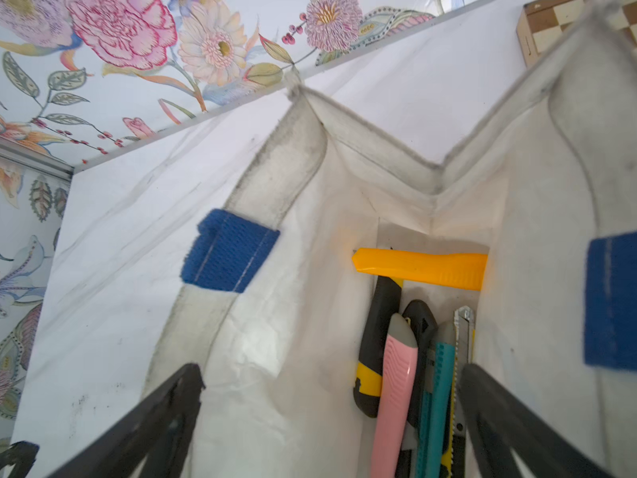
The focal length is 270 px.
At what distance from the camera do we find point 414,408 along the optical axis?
0.843 ft

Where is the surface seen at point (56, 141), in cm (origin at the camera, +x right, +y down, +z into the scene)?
(-57.5, -20.0, 60.2)

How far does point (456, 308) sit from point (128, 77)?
0.612 meters

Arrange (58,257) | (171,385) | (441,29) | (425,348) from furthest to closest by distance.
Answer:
(58,257) → (441,29) → (425,348) → (171,385)

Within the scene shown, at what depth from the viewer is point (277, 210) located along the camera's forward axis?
5.51 inches

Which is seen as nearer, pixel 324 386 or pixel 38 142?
pixel 324 386

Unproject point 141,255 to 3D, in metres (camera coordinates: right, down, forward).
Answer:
(-0.315, 0.026, 0.491)

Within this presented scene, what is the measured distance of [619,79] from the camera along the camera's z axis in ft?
0.253

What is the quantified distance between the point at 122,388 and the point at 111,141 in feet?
1.575

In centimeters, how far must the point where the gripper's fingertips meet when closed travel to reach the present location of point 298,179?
8.6

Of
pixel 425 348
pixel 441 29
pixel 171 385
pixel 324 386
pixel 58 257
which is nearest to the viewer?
pixel 171 385

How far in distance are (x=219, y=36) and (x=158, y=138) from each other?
0.874ft

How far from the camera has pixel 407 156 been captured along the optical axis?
0.313ft

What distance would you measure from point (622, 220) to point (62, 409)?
2.324 ft

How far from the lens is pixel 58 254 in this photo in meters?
0.590

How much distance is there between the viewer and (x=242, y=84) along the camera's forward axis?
489 millimetres

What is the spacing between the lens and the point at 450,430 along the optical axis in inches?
9.45

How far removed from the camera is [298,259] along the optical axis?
162 millimetres

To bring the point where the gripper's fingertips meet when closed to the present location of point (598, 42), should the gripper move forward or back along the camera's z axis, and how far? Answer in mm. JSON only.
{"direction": "back", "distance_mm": 18}

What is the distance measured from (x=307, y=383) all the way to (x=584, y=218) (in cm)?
19.5

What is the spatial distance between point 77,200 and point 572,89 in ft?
2.694

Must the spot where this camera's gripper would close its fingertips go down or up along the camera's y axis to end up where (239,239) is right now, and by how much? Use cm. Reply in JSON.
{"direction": "up", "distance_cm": 4.7}

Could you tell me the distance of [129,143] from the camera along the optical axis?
24.18 inches

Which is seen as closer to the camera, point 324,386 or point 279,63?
point 324,386

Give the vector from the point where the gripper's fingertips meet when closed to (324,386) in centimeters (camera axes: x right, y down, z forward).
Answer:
(0.1, 7.2, 14.0)

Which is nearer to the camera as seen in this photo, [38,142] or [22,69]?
[22,69]

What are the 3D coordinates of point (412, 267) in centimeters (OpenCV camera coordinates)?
(9.5, 2.6, 26.8)
